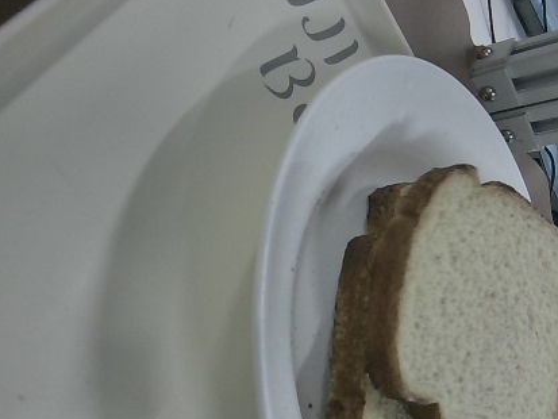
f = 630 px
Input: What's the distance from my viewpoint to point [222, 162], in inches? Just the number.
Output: 8.0
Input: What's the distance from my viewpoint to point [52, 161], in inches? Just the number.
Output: 6.5
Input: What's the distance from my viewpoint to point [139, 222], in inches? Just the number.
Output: 7.1
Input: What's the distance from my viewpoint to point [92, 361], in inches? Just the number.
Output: 6.5
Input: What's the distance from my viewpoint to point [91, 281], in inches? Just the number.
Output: 6.6
